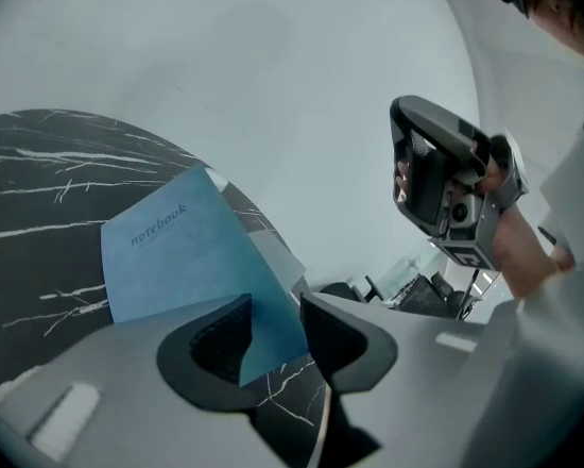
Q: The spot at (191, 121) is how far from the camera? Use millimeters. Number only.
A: 391
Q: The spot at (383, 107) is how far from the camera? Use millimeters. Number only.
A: 532
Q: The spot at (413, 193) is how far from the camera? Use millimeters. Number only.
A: 133
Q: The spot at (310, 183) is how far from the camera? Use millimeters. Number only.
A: 668
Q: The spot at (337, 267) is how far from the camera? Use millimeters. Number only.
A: 1101
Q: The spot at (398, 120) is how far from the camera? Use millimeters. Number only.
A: 107
